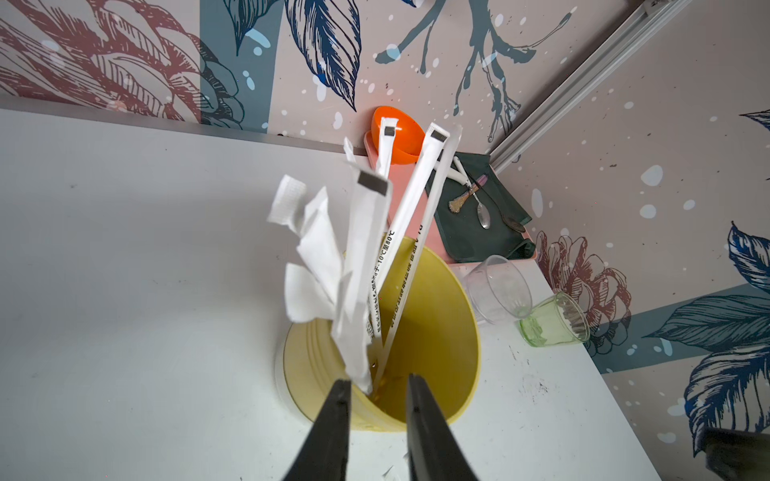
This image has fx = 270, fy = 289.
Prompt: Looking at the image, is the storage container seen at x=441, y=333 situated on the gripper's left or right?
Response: right

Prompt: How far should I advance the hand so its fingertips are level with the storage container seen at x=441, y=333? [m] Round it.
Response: roughly 0.10 m

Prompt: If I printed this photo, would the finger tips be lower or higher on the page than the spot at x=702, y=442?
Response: higher

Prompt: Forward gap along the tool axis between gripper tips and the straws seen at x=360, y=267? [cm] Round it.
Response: roughly 2 cm

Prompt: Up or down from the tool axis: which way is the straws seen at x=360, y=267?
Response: up

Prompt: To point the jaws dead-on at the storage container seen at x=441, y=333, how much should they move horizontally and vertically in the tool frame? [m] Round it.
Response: right: 0.05 m, down: 0.08 m

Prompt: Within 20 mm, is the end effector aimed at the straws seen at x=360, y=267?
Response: no

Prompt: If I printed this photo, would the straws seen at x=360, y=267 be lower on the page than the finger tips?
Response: no

